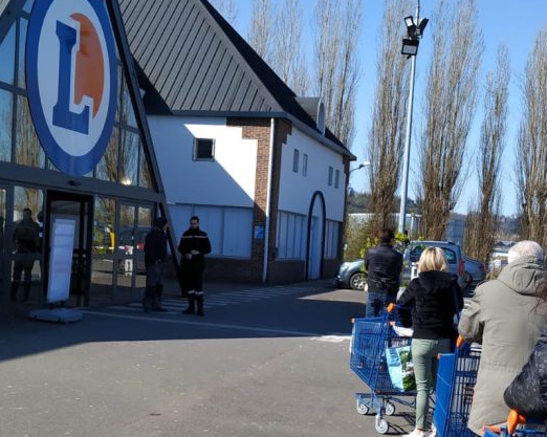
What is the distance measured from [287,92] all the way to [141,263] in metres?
16.8

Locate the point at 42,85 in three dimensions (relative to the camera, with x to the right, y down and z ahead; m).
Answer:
(-3.97, -2.29, 14.34)

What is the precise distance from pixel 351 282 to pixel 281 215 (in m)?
3.63

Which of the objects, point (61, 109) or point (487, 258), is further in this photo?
point (487, 258)

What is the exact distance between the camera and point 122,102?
1742 cm

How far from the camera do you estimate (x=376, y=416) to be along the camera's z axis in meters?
8.16

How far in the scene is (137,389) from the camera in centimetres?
895

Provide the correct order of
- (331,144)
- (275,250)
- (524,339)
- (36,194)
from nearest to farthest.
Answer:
(524,339) → (36,194) → (275,250) → (331,144)

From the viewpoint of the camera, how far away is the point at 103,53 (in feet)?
54.1

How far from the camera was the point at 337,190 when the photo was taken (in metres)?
37.4

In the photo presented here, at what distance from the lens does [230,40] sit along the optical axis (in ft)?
95.8

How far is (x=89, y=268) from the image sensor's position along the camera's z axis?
16196 mm

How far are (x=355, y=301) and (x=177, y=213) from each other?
8.19m

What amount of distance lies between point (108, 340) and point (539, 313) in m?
8.47

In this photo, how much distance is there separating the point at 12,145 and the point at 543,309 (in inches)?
419

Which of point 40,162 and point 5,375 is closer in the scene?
point 5,375

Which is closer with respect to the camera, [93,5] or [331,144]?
[93,5]

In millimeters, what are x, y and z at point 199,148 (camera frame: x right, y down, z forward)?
(-2459, -2338, 27912)

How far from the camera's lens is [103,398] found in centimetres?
837

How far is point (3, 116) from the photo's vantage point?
13.4 meters

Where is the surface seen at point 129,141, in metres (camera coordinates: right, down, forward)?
(-3.08, -1.63, 17.89)

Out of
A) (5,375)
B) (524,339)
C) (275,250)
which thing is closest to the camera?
(524,339)

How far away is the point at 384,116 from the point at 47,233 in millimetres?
26344
